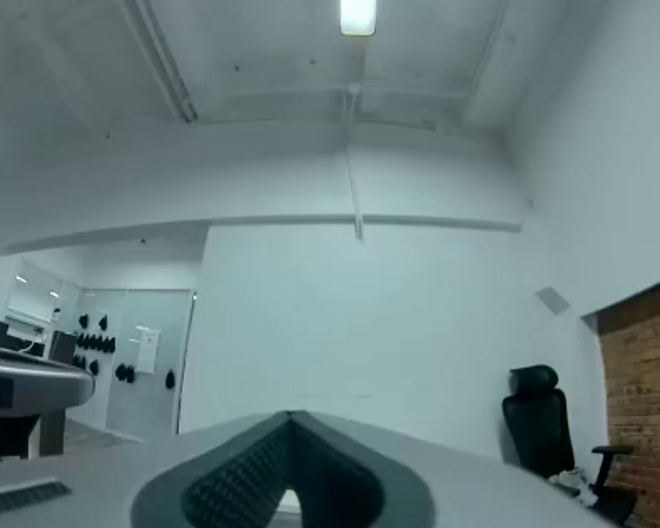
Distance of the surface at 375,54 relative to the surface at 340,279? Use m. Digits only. 1.723
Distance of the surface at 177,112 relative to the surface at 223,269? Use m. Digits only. 1.737
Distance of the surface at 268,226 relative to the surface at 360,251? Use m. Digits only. 0.612
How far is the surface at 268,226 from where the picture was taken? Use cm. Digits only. 160.8
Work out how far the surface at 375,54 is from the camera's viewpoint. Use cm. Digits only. 164.6
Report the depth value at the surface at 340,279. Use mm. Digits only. 1474
